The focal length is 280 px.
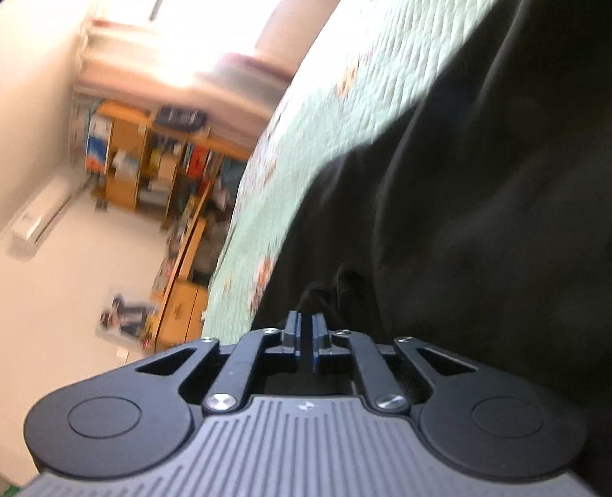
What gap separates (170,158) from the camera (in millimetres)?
2311

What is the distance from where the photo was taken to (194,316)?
168.6cm

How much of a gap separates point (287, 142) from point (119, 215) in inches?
100.00

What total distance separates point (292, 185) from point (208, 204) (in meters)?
2.224

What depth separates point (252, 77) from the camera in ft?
6.830

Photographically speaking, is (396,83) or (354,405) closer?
(354,405)

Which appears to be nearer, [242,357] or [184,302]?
[242,357]

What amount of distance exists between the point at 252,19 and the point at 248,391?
2.729 meters

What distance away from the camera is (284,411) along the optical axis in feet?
0.175

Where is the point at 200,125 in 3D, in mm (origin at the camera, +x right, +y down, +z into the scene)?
(-896, -1050, 2205)

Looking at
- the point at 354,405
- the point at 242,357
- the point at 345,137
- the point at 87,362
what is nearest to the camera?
the point at 354,405

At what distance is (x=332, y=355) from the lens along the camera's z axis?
8.8 cm

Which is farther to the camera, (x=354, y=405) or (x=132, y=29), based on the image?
(x=132, y=29)

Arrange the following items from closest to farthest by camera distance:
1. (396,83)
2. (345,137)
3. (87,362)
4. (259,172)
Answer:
(396,83)
(345,137)
(259,172)
(87,362)

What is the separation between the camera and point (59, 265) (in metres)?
1.797

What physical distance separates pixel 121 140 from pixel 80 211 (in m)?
0.869

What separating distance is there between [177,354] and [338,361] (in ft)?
0.165

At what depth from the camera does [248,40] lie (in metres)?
1.999

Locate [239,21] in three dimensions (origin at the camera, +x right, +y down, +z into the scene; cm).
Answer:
(-57.4, -195.0, 188.4)

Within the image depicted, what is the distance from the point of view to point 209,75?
6.719 feet

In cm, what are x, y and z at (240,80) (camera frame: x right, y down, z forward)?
(-55.0, -140.1, 209.4)

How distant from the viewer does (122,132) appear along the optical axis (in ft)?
6.723

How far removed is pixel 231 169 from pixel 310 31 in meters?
1.390
